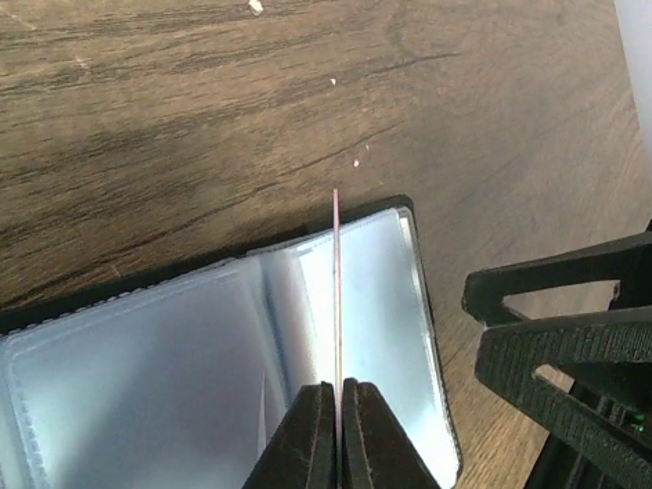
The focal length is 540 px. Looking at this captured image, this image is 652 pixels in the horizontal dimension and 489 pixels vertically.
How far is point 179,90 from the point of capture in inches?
5.15

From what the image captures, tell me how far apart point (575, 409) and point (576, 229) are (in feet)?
0.714

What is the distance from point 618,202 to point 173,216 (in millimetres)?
383

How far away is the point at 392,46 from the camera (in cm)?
20.0

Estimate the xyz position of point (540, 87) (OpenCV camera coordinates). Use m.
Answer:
(0.125, -0.091, 0.309)

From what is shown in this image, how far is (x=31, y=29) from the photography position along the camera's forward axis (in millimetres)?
106

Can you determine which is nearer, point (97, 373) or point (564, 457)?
point (97, 373)

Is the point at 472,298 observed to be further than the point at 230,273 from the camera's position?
Yes

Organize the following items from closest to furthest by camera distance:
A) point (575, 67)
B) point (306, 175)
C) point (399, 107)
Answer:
point (306, 175) → point (399, 107) → point (575, 67)

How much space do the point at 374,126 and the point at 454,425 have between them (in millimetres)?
118

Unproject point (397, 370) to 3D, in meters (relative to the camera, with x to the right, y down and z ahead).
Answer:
(0.022, 0.038, 0.165)

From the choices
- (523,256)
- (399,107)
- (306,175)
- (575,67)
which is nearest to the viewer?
(306,175)

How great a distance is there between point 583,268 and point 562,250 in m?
0.126

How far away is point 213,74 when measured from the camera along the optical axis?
0.456 feet

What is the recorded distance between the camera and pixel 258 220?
146 millimetres

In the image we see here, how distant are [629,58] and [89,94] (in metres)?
0.550

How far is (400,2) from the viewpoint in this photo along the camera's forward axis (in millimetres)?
206

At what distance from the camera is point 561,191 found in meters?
0.320

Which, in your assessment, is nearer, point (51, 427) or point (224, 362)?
point (51, 427)

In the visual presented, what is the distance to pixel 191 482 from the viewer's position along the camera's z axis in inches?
4.39

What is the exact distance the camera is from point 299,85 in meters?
0.162

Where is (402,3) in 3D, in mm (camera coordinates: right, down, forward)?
(30, -94, 207)

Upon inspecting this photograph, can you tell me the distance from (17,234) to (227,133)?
0.057 metres
